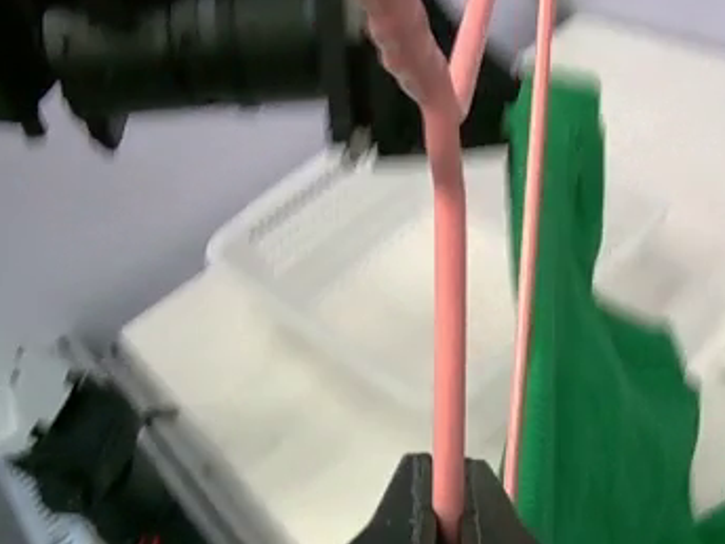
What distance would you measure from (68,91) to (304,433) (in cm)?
42.5

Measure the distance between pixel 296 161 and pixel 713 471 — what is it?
62.6 cm

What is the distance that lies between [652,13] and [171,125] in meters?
0.574

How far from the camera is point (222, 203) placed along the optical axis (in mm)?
980

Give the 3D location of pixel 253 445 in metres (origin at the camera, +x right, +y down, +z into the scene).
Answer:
(-0.094, 0.152, 0.721)

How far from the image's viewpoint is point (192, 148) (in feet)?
3.068

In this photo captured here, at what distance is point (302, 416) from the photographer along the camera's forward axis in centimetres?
72.7

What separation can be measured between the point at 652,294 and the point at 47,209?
23.47 inches

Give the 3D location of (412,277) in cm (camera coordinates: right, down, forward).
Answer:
(5.0, 0.6, 81.3)

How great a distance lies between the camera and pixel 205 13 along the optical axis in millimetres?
327

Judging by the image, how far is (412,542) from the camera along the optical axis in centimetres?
9.8

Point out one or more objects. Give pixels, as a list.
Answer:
- pink hanger (447, 317)

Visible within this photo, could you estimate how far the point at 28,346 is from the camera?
0.601 meters

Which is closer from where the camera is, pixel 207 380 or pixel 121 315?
pixel 207 380

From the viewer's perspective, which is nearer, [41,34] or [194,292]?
[41,34]

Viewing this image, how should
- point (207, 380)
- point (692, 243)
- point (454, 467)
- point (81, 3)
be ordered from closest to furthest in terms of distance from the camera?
1. point (454, 467)
2. point (81, 3)
3. point (692, 243)
4. point (207, 380)

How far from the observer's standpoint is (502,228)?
0.788 metres

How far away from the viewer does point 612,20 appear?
1.060 metres
